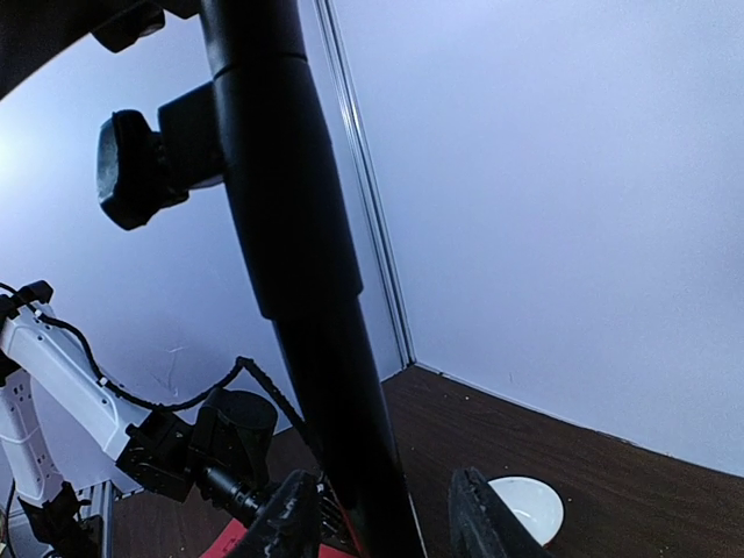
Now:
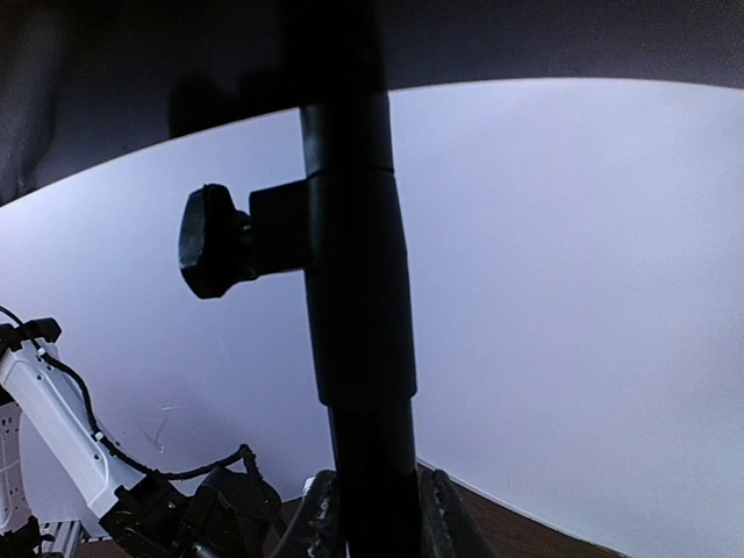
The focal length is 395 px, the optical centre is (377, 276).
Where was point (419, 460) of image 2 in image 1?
[420, 365]
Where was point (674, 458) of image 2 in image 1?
[667, 344]
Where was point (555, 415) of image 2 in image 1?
[549, 307]
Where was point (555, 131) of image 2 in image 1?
[525, 33]
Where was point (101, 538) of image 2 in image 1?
[133, 492]
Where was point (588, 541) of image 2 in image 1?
[593, 429]
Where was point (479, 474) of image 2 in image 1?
[482, 373]
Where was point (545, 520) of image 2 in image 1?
[550, 411]
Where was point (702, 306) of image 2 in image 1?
[683, 195]
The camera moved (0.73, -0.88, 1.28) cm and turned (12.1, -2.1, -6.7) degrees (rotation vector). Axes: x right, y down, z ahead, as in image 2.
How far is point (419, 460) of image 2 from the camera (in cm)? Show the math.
Match in image 1: (420, 365)
Lens distortion: too large to triangulate
Depth: about 77.8 cm
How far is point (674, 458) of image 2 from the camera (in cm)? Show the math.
Match in image 1: (667, 344)
Lens distortion: too large to triangulate
Depth: about 33.0 cm
